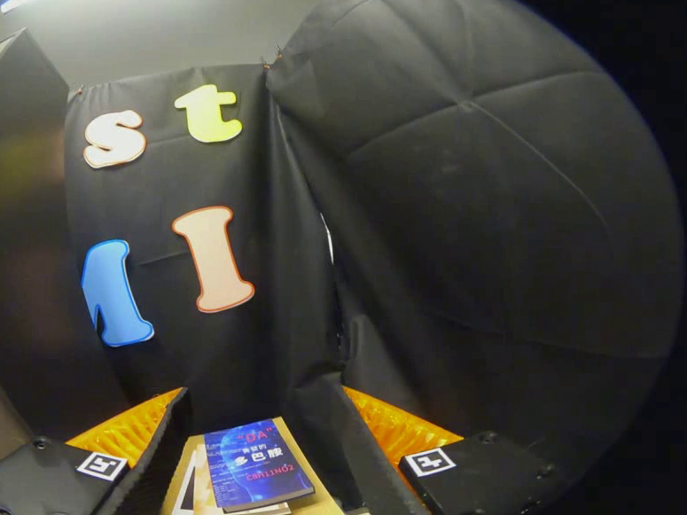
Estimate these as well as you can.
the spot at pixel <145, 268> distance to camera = 602 millimeters
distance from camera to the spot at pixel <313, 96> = 612 millimeters
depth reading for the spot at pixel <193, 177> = 693 millimeters
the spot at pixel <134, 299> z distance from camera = 577 millimeters
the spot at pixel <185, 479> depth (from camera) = 364 millimeters
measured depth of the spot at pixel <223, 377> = 707 millimeters
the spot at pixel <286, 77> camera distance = 707 millimeters
